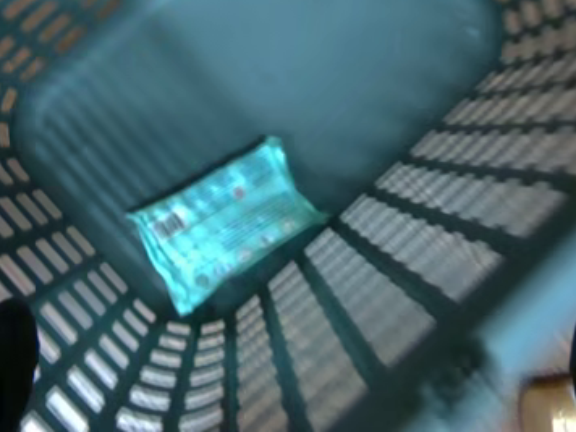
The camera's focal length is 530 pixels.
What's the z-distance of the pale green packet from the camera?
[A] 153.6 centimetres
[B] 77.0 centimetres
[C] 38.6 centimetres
C
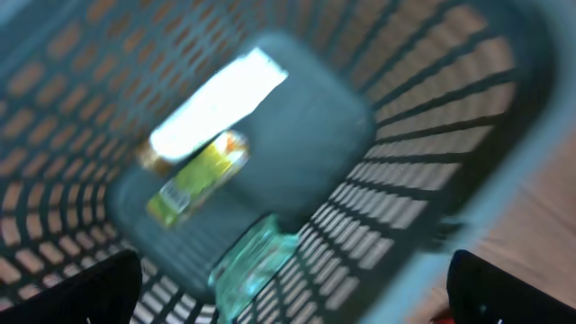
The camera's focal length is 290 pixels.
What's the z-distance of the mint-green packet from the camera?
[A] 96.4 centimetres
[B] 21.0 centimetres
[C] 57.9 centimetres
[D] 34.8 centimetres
D
